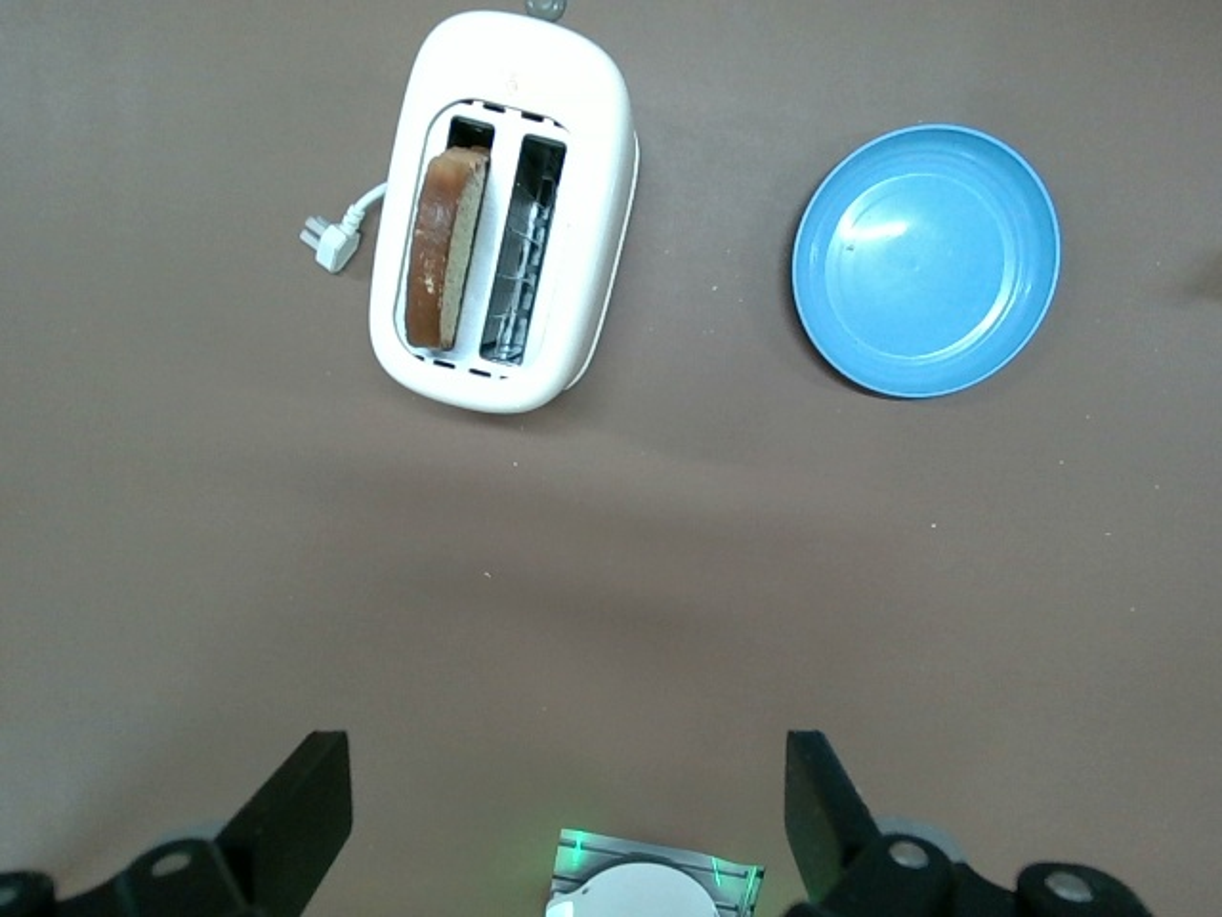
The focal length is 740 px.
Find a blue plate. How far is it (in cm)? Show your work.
Position in the image: (927, 253)
Edges: (926, 127), (926, 396)
Size in pixels = 396 - 127 = 269 px
Real size ≈ 19.7 cm
Distance from the camera = focal length × real size / size in pixels = 740 × 19.7 / 269 = 54.2 cm
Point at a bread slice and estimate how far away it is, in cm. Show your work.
Position in the image: (447, 214)
Edges: (422, 346), (460, 148)
Size in pixels = √((460 - 422)² + (346 - 148)²) = 202 px
Real size ≈ 10.4 cm
Distance from the camera = focal length × real size / size in pixels = 740 × 10.4 / 202 = 38.1 cm
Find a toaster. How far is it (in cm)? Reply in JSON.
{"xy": [506, 85], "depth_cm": 40.3}
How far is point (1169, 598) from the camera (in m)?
0.63
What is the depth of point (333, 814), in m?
0.14
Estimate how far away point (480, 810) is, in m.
0.69
